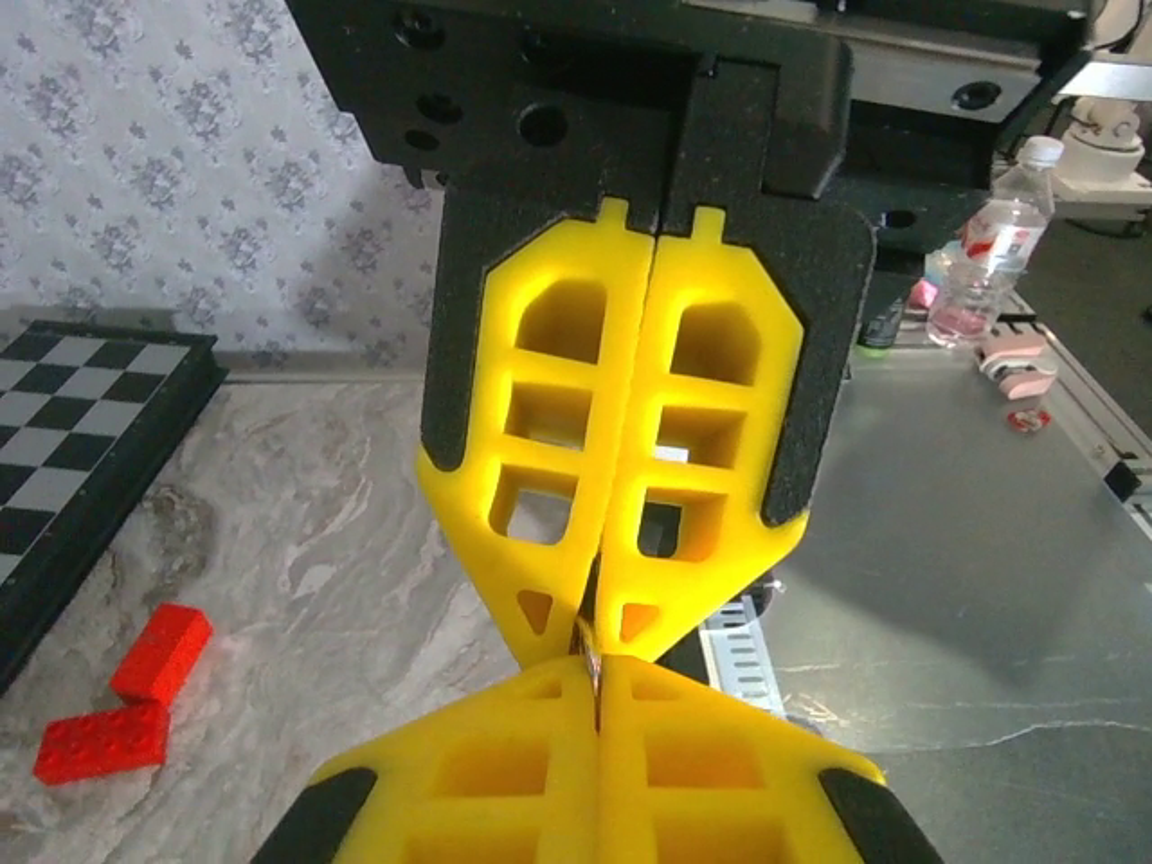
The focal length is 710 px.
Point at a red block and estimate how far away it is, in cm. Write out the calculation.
Position in the image: (157, 665)
Edge pixels: (138, 640), (188, 672)
Size in pixels = √((188 - 138)² + (672 - 640)²) = 59 px
Actual size ≈ 3.7 cm
Depth = focal length · actual size / size in pixels = 710 · 3.7 / 59 = 44.5 cm
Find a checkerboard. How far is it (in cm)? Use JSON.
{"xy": [98, 400], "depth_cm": 59.3}
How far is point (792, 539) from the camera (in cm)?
9.3
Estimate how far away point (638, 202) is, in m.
0.089
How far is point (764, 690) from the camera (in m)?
0.491
